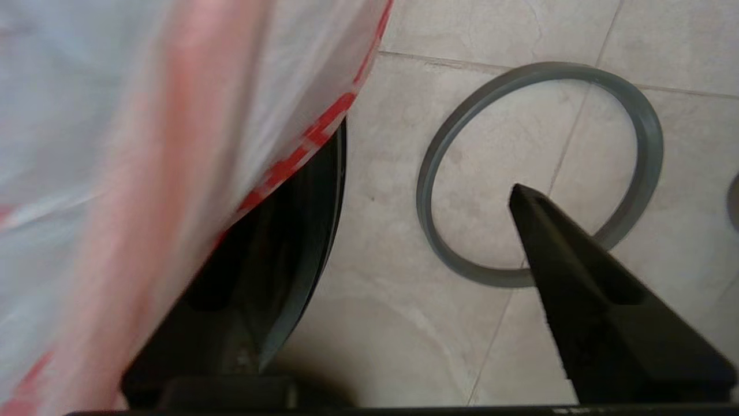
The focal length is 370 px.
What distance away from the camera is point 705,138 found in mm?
387

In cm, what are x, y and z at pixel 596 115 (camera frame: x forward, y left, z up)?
(36.5, -22.5, 9.5)

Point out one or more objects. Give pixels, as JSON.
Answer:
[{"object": "grey rim ring", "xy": [646, 150]}]

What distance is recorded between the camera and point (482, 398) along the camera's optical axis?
58.5cm

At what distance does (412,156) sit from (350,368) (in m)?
0.327

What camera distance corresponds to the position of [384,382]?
21.67 inches

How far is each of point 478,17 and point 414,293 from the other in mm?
310

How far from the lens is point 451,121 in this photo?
357 mm

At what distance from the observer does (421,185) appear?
1.281ft

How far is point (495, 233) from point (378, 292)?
0.157 meters

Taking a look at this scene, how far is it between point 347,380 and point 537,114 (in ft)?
1.419

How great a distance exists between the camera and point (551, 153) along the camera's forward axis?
0.383m

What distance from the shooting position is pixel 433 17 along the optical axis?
0.311 metres

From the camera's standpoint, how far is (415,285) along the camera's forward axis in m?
0.461

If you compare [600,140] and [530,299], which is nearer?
[600,140]

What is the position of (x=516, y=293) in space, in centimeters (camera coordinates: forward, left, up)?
(48.0, -19.0, -10.4)
